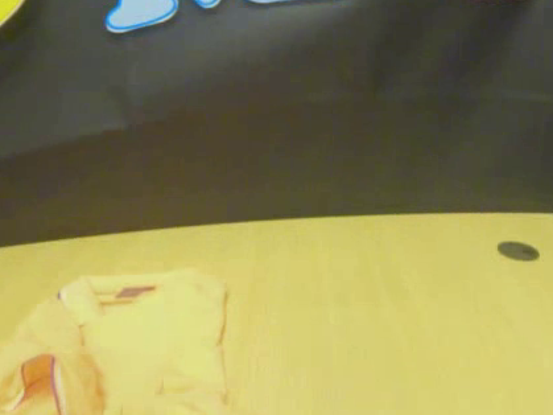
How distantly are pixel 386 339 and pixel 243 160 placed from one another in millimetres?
356

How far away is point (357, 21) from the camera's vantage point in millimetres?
514

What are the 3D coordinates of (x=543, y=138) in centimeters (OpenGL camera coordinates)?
(39.9, 14.6, -55.1)

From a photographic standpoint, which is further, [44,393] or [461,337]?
[461,337]

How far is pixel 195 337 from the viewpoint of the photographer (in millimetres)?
339

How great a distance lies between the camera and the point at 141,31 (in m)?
0.539

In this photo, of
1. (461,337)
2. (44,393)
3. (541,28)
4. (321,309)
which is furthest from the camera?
(541,28)

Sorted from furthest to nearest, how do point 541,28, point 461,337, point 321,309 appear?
point 541,28
point 321,309
point 461,337

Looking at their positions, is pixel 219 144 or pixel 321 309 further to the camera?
pixel 219 144

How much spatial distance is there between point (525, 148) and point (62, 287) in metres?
0.683

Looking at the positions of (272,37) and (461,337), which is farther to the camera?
(272,37)

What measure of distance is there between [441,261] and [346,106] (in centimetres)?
26.1

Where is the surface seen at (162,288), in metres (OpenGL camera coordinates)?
(-0.121, -0.094, -0.429)

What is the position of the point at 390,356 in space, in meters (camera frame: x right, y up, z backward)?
(0.094, -0.133, -0.314)

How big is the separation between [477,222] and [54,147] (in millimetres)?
646

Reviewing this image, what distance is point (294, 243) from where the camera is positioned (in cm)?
53.8

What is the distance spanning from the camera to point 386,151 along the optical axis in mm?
579

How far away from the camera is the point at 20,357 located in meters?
0.259

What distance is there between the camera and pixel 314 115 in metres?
0.565

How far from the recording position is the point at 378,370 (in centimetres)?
29.9

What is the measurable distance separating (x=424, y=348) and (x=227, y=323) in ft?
0.594

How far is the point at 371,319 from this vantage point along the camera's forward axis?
14.42 inches

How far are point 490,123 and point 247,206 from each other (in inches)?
15.08
